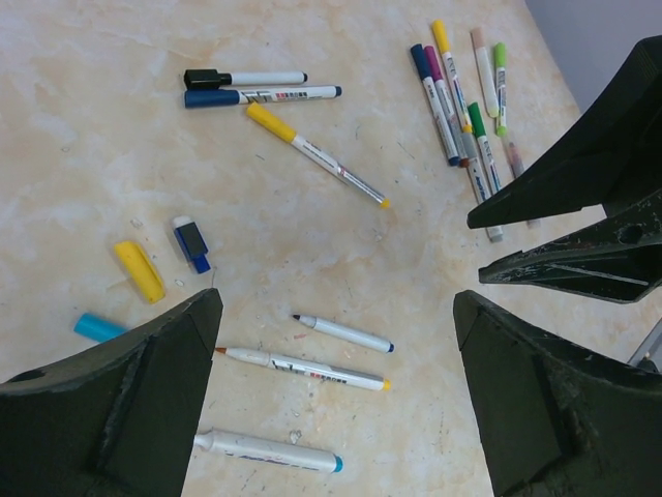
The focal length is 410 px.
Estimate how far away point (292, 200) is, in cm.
32.1
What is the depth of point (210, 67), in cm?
31.6
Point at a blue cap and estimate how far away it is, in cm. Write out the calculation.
Location: (197, 98)
Edge pixels: (184, 99), (239, 97)
Size in the image = sqrt((239 - 184)**2 + (99 - 97)**2) = 55 px
Real size ~ 4.1 cm
Depth = focal length * real size / size in the image = 410 * 4.1 / 55 = 30.6 cm
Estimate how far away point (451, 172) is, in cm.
42.1
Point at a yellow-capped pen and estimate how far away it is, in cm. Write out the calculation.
Location: (256, 111)
Edge pixels: (248, 106), (389, 204)
Size in the image = sqrt((389 - 248)**2 + (204 - 106)**2) = 172 px
Real size ~ 14.2 cm
Depth = focal length * real size / size in the image = 410 * 14.2 / 172 = 33.8 cm
